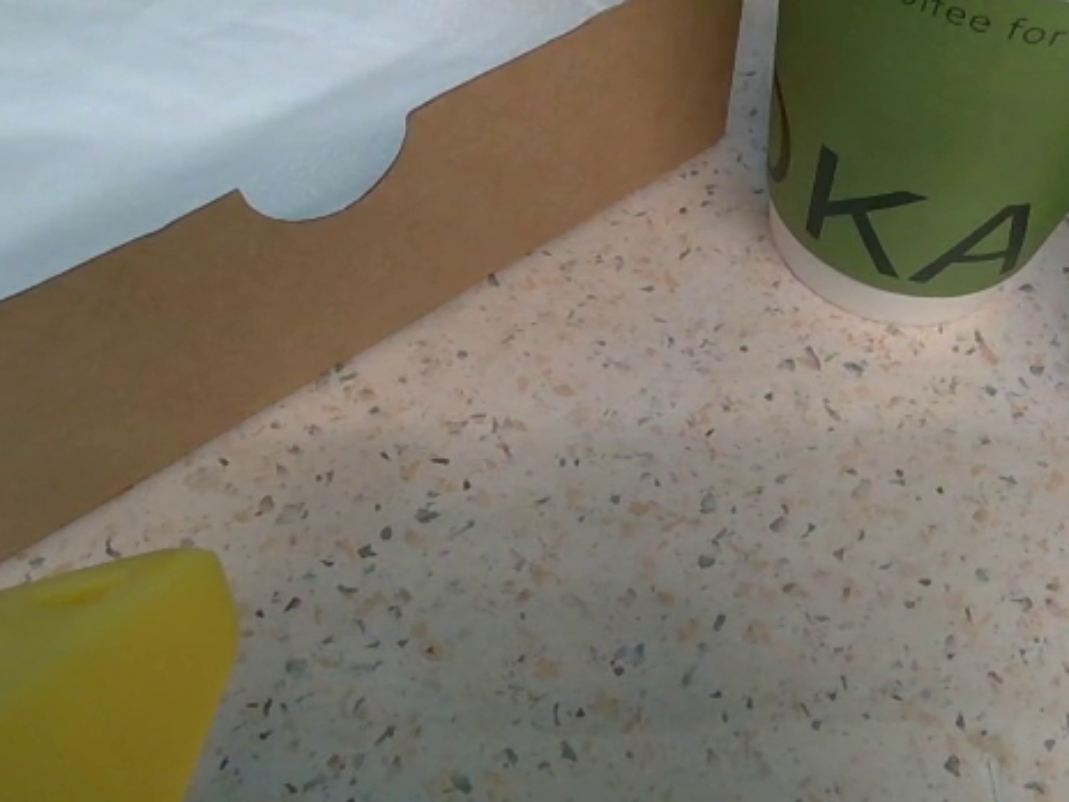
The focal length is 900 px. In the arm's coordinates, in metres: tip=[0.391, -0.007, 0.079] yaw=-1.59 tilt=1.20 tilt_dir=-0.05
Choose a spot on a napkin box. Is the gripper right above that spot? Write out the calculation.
Napkin box: at (268, 134)
Going straight down, the gripper lands at: (639, 763)
Offset right in the image: about -0.090 m
Offset up in the image: about 0.124 m
Image right, in the arm's axes = (cos(yaw), sin(yaw)) = (cos(-1.59), sin(-1.59)) = (-0.019, -1.000)
Image up, in the arm's axes = (-sin(yaw), cos(yaw)) = (1.000, -0.019)
Move = offset right * image right + offset up * image up = -0.090 * (-0.019, -1.000) + 0.124 * (1.000, -0.019) = (0.126, 0.088) m
Goal = tip + move = (0.391, -0.007) + (0.126, 0.088) = (0.517, 0.081) m
Distance to move = sqrt(0.126^2 + 0.088^2) = 0.154 m
Lined up (within 0.02 m)? 0.154 >= 0.02, so no
